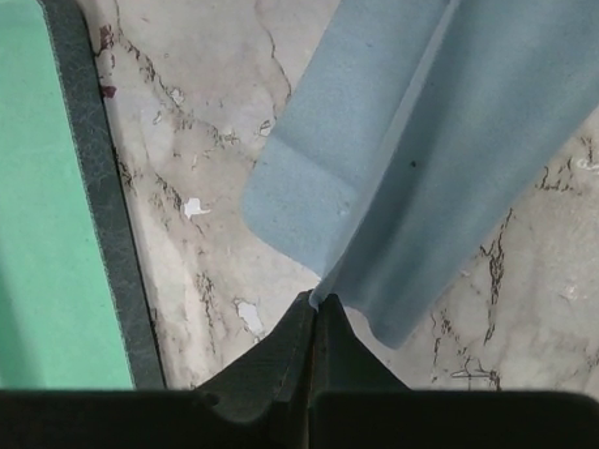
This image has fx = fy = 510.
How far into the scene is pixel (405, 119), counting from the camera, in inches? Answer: It's about 5.5 in away.
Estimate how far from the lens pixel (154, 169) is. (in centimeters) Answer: Approximately 17.1 cm.
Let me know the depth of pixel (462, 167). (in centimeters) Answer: About 13.8 cm.
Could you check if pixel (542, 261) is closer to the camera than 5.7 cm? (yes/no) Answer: no
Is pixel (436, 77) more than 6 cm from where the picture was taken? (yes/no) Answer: yes
